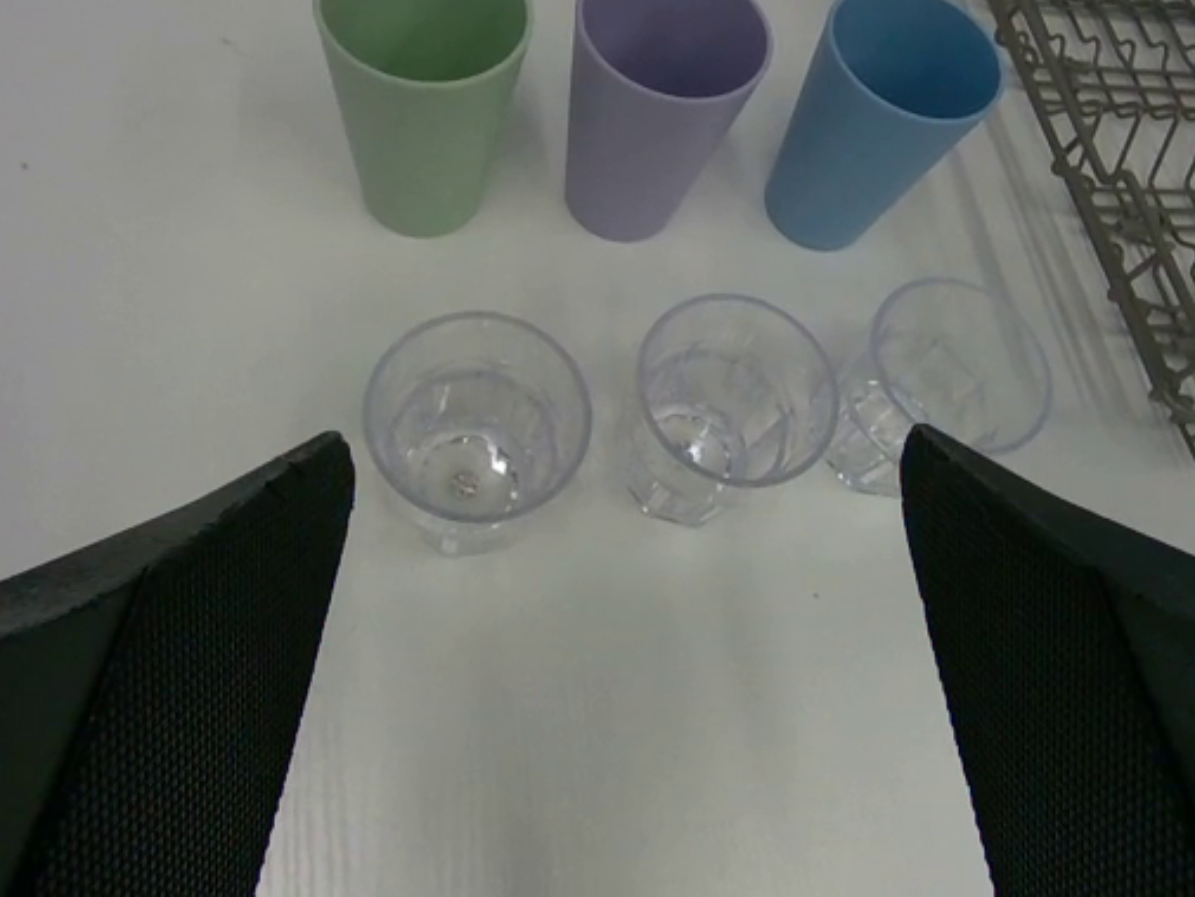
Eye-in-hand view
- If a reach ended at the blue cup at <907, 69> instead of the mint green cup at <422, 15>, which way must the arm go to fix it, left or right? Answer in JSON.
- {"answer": "left"}
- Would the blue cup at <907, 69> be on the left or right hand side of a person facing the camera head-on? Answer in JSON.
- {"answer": "left"}
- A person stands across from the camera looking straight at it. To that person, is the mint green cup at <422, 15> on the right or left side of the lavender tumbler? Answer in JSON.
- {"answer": "right"}
